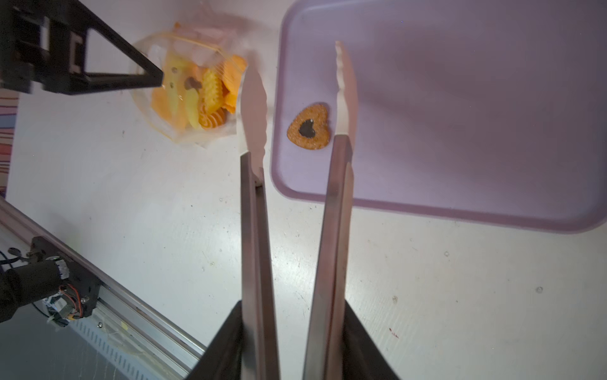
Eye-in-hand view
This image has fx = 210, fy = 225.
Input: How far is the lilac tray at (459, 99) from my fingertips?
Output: The lilac tray at (459, 99) is located 0.256 m from the end effector's fingertips.
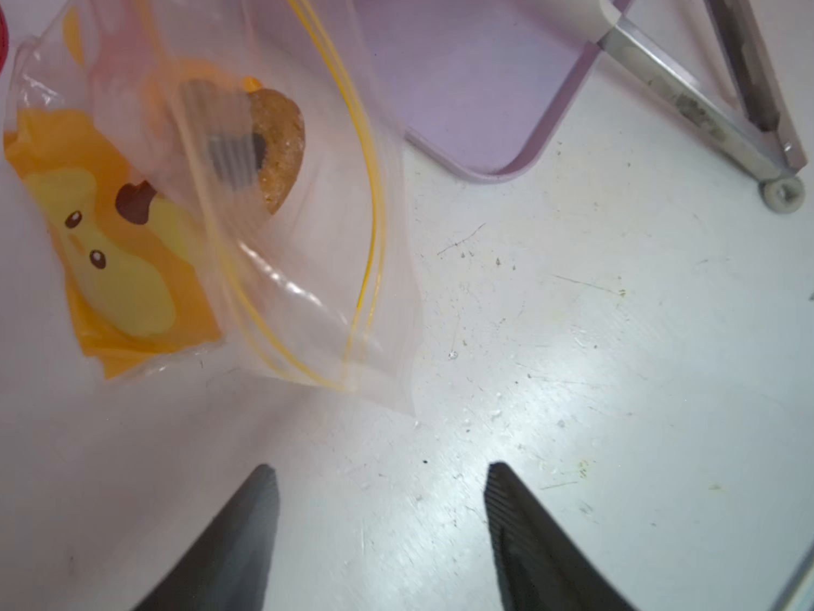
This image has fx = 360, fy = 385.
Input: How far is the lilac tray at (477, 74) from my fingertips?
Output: The lilac tray at (477, 74) is located 0.220 m from the end effector's fingertips.
